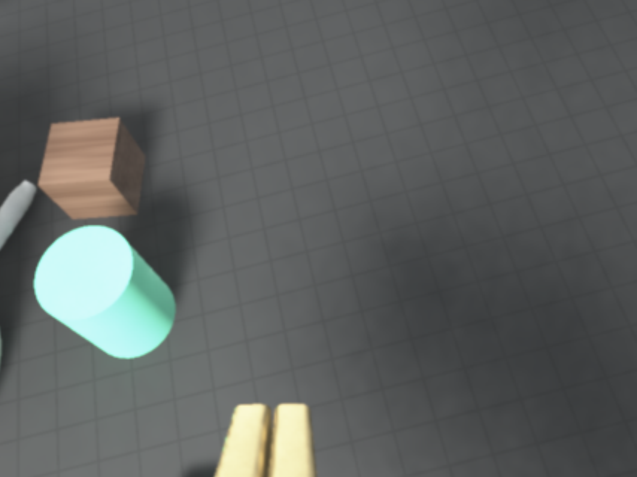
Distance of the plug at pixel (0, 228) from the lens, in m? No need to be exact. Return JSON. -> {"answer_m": 0.27}
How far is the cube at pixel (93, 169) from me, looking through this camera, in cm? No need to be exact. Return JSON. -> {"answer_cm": 25}
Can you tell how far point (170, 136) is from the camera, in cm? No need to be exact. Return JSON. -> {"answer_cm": 28}
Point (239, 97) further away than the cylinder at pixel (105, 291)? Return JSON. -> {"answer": true}
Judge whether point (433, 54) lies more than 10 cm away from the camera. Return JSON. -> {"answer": true}
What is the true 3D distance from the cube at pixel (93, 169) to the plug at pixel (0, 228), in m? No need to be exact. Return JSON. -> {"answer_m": 0.05}
